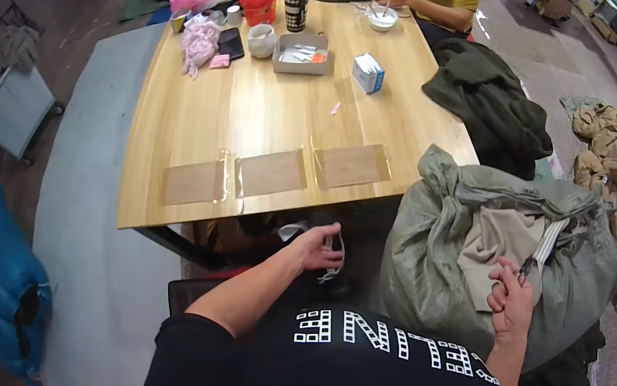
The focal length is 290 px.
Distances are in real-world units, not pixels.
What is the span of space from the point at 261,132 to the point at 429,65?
1.924 feet

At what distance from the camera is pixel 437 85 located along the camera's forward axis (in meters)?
0.799

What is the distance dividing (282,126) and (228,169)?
178mm

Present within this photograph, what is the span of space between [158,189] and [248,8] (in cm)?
65.5

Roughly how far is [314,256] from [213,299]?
8.87 inches

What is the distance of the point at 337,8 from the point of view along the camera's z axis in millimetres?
958

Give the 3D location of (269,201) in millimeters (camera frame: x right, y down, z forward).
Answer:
(-90, 20, 677)

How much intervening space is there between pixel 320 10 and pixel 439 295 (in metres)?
1.010

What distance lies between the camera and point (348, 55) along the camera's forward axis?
0.856 metres

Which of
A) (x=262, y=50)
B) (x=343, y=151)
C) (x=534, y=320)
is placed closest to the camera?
(x=534, y=320)

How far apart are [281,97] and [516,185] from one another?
63.5 centimetres

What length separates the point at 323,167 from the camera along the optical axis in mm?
709

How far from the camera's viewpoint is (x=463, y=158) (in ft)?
2.292

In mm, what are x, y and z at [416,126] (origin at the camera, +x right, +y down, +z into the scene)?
(291, -182, 748)

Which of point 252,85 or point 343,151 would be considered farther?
point 252,85

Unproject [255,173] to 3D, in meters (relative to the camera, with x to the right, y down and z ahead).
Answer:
(-0.130, -0.045, 0.706)

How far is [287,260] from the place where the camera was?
0.477m

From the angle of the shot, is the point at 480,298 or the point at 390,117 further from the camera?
the point at 390,117

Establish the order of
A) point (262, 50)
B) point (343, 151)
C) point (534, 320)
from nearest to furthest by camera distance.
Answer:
1. point (534, 320)
2. point (343, 151)
3. point (262, 50)

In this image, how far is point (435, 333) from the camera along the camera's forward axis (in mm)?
428

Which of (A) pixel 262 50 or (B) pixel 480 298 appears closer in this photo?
(B) pixel 480 298

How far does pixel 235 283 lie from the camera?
408 millimetres

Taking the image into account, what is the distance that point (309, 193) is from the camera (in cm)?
68.8
